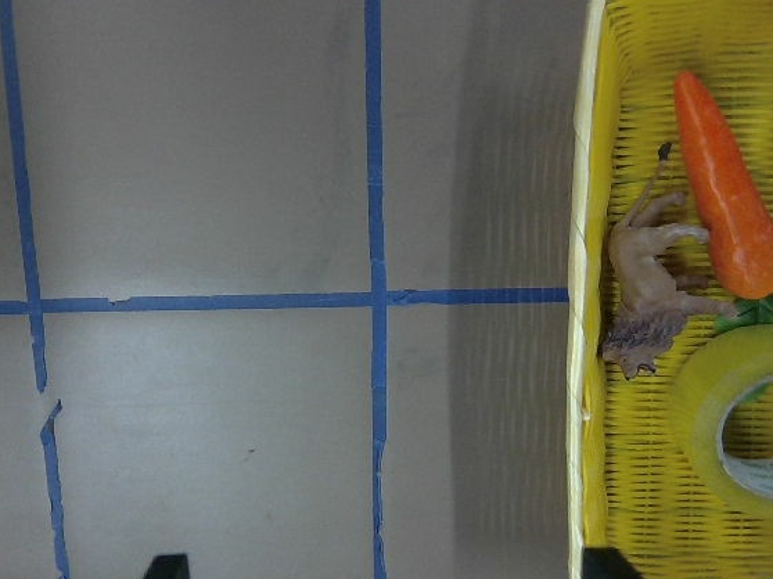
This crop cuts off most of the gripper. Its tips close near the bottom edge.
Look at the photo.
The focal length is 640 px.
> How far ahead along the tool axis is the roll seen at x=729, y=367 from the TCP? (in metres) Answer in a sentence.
Looking down the gripper's axis, the fingertips are behind the roll seen at x=729, y=367 by 0.22 m.
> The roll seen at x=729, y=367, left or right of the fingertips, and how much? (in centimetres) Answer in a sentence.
The off-center distance of the roll seen at x=729, y=367 from the gripper centerline is 22 cm right.
